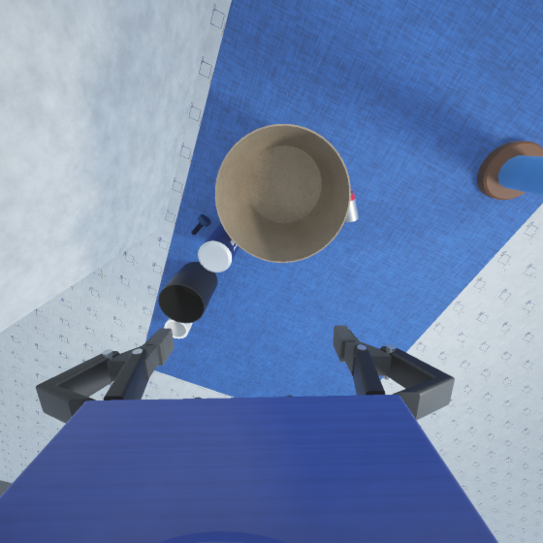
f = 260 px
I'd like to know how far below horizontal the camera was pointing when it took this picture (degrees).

About 63°.

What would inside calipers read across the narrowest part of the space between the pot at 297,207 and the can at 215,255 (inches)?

About 0.6 inches.

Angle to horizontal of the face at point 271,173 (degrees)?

About 0°.

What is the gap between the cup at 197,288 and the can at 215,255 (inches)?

About 2.7 inches.

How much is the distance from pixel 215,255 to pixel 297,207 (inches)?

About 7.3 inches.

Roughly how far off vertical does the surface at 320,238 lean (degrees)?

About 8°.

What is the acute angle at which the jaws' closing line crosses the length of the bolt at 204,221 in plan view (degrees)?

About 45°.

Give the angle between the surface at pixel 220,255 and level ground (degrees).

About 1°.

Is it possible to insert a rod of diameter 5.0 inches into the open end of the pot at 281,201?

Yes.

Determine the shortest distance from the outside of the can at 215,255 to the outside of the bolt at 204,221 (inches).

About 0.6 inches.

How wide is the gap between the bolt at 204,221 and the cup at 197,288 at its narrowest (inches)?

About 2.5 inches.

